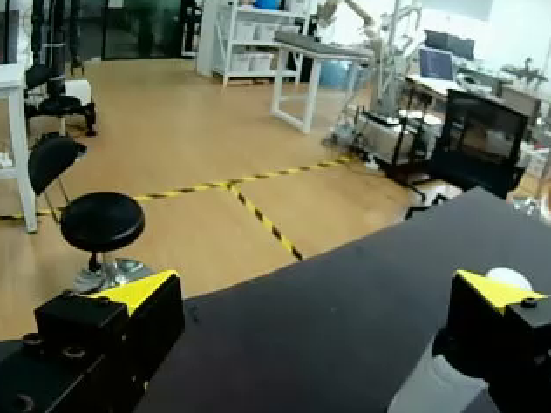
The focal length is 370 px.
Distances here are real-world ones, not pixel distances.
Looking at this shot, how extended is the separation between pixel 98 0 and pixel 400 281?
5.165m

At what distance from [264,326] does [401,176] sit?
2238mm

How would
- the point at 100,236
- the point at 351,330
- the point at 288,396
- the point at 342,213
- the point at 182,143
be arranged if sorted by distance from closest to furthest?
the point at 288,396
the point at 351,330
the point at 100,236
the point at 342,213
the point at 182,143

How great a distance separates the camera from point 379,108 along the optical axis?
255.3cm

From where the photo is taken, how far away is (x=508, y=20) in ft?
10.740

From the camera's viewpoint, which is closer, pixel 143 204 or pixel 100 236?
pixel 100 236

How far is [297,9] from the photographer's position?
404.6 centimetres

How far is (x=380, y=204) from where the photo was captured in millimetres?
2249

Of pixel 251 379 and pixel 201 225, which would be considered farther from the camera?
pixel 201 225

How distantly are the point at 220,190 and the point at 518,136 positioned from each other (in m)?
1.653

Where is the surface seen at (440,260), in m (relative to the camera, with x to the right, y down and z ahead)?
(0.264, 0.097, 0.560)

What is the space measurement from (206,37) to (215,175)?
267.2 cm

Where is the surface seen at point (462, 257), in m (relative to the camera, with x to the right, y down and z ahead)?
(0.314, 0.098, 0.572)

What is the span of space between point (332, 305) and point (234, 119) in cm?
293.6

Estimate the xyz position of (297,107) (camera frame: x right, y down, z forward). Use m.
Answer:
(0.220, -1.015, 3.686)

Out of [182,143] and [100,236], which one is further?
[182,143]

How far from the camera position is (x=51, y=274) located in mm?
1345

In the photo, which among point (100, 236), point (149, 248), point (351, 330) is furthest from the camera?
point (149, 248)

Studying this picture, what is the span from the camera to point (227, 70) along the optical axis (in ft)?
13.391

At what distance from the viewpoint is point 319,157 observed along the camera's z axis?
2.735 meters

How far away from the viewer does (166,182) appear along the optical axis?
2.169 m

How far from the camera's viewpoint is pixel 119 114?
2.975 m

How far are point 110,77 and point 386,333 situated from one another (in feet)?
14.095
